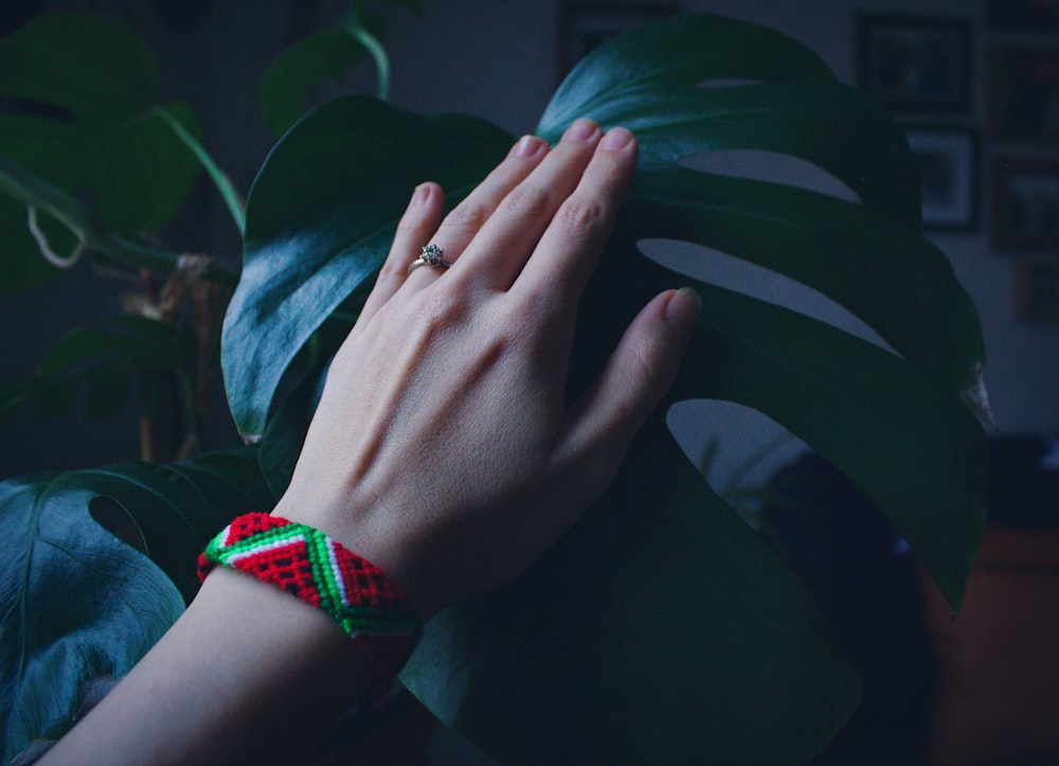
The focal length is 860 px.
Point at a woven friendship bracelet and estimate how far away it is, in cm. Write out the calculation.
Position in the image: (323, 584)
Endpoints: (230, 524), (414, 645)
Apparent span = √((414 - 230)² + (645 - 524)²) = 220 px
Physical span ≈ 7.7 cm
Distance from the camera = focal length · physical span / apparent span = 860 · 7.7 / 220 = 30.1 cm
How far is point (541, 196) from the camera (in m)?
0.375
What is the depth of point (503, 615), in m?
0.344
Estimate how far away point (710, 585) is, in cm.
33.6
